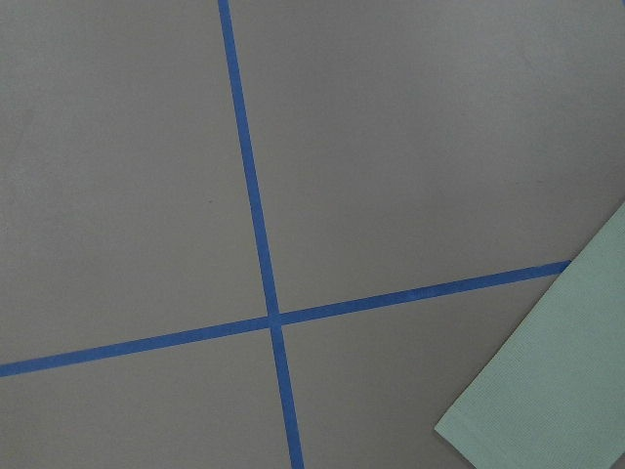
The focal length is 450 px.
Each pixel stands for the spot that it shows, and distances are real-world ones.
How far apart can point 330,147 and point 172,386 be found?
0.812 ft

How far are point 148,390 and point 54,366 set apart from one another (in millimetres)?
82

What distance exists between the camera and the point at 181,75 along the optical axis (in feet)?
1.405

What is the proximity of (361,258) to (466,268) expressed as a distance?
0.091 meters

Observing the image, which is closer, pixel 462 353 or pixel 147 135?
pixel 462 353

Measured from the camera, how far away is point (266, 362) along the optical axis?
14.89 inches

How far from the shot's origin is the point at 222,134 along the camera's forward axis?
41.7 cm

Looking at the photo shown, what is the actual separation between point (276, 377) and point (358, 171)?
0.193 metres

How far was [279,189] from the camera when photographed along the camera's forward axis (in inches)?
16.05

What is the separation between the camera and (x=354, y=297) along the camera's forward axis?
39.0 cm

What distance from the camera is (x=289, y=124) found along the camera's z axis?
1.378ft

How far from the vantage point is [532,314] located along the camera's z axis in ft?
1.271

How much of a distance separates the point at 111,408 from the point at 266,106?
0.293 metres

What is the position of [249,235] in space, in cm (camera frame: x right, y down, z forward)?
(-5.6, -0.1, 39.9)

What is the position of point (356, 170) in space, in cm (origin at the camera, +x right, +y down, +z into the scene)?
(4.0, -6.0, 41.2)

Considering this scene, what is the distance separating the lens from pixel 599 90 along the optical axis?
431 mm

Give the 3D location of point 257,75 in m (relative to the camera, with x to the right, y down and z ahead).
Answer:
(-0.053, -0.153, 0.429)

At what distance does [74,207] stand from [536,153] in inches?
16.54

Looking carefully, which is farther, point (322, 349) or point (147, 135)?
point (147, 135)

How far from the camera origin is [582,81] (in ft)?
1.420

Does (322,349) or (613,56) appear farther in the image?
(613,56)
